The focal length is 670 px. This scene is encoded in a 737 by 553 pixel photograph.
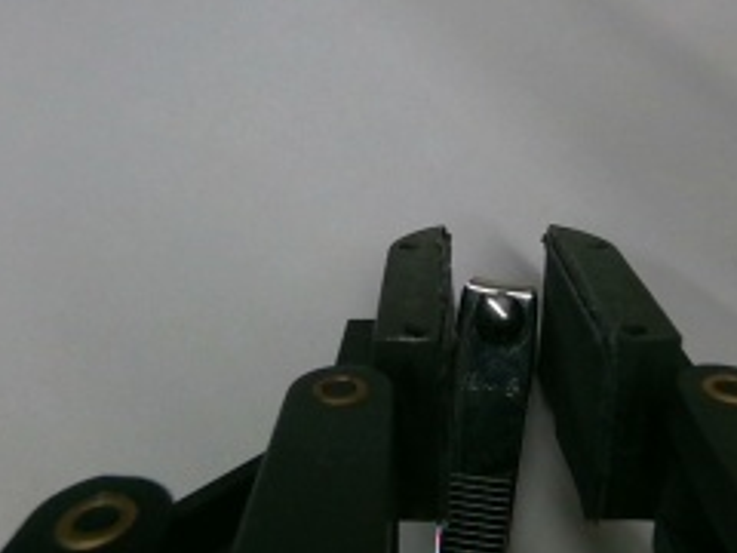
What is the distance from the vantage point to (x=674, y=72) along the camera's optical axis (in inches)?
4.78

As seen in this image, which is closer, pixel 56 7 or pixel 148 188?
pixel 148 188

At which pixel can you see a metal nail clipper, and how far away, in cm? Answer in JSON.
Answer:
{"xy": [492, 379], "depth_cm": 8.6}

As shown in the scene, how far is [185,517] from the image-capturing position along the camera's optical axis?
0.210ft

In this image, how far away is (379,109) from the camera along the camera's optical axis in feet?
0.42

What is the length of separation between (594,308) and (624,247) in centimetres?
4.0

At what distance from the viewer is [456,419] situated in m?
0.09

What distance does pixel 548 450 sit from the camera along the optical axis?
8.8 centimetres

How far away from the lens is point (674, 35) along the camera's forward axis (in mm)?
125

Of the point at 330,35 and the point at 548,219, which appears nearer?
the point at 548,219

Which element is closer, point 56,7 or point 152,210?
point 152,210

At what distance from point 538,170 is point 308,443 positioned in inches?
2.96

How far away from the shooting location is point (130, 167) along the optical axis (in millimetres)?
130

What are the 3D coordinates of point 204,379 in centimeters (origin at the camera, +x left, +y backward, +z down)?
(2.6, -11.2, 1.7)

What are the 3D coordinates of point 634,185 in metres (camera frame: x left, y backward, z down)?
(-0.047, -0.114, -0.016)

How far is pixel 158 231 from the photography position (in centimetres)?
12.4

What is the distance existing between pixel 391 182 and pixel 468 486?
5.8 centimetres
